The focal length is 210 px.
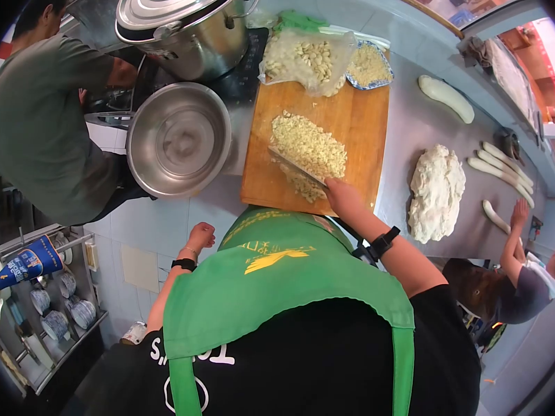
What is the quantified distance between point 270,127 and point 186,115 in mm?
269

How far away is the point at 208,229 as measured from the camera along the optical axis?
65.2cm

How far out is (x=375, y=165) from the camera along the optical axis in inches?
24.90

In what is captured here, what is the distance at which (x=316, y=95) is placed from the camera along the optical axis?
53.8 centimetres

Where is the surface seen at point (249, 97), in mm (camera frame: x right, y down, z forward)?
(-90, -347, 601)

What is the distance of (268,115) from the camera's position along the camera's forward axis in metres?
0.60

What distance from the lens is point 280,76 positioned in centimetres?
52.9

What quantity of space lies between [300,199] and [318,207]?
70 mm

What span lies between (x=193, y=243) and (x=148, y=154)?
0.32 metres

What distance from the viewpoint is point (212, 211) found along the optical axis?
4.469 feet

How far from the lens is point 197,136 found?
1.987 ft

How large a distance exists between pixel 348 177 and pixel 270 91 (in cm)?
36.3

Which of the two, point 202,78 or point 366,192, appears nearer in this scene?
point 202,78

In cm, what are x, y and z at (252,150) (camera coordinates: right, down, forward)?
(-7.6, -17.0, 62.0)

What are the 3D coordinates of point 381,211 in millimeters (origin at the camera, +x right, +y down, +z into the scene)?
(372, 12, 705)

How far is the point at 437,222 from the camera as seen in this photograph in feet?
2.00

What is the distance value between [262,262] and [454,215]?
2.551 feet

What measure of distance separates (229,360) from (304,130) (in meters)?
0.59

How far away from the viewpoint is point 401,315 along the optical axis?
0.16 metres
